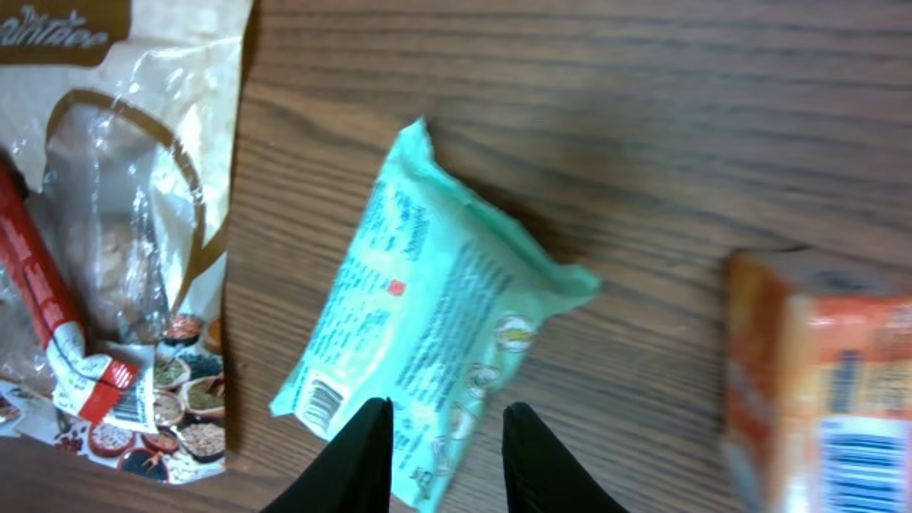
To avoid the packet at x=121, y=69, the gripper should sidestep right.
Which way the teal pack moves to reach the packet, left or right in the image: left.
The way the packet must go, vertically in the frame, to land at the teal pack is down.
